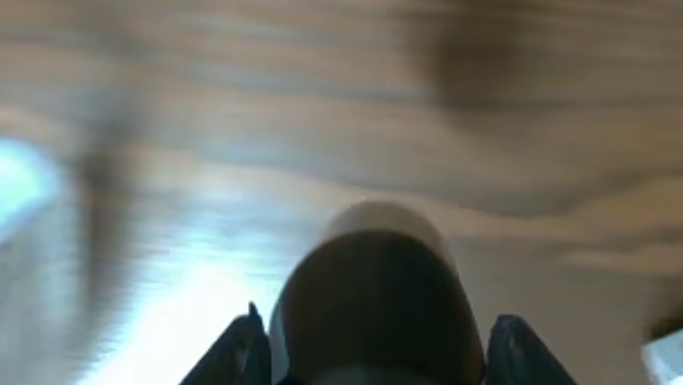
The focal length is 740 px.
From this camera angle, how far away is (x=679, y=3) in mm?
232

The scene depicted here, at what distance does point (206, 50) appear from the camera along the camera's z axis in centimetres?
23.9

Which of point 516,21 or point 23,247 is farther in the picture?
point 23,247

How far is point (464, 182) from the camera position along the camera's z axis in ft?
0.82

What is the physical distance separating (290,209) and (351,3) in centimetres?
7.2

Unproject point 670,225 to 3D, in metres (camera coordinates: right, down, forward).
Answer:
(0.114, 0.011, 0.252)

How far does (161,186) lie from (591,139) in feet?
0.48

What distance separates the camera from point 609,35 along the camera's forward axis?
23.5 cm

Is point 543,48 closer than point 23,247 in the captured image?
Yes

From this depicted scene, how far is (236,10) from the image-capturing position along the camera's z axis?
236 millimetres

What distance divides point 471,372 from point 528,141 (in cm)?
16.4

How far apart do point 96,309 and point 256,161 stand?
7.7 cm

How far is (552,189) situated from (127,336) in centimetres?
15.6

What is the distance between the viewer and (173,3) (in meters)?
0.24

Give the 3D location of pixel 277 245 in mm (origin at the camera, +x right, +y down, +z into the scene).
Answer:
(-22, 18, 257)

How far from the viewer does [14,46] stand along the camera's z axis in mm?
240

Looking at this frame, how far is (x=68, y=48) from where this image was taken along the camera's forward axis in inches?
9.46

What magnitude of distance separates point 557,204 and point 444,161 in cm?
4.2

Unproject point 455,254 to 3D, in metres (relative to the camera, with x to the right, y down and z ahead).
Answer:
(0.040, 0.021, 0.256)

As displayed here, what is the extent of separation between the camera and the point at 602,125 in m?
0.24
